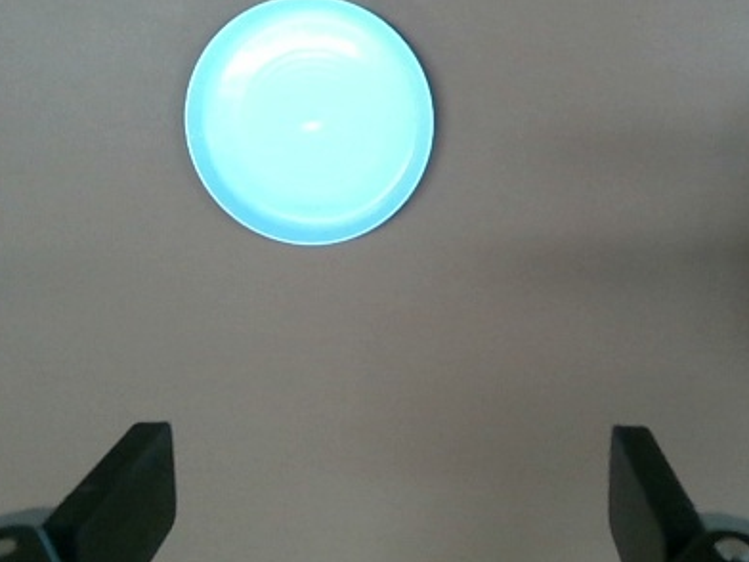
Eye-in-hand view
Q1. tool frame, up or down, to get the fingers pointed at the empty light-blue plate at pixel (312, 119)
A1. Go up.

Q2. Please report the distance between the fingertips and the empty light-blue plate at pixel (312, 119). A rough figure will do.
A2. 43 centimetres from the fingertips.

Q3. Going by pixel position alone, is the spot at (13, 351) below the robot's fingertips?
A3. No.

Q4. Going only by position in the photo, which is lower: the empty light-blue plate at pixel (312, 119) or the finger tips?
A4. The finger tips are lower in the photo.

